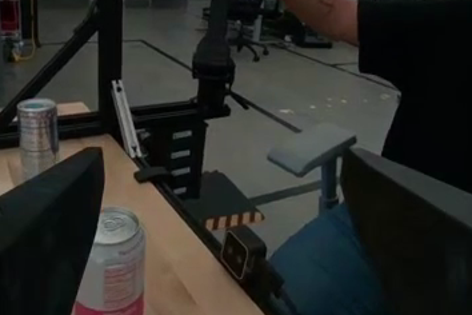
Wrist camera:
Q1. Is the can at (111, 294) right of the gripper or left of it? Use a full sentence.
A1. To bring the tool in line with the can at (111, 294), nudge it left.

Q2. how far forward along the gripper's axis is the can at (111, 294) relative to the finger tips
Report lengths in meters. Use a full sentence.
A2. Looking down the gripper's axis, the fingertips are behind the can at (111, 294) by 0.19 meters.

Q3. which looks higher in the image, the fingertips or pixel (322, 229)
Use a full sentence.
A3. The fingertips are higher in the image.

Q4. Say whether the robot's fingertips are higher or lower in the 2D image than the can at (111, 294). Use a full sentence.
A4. The robot's fingertips are higher in the 2D image.

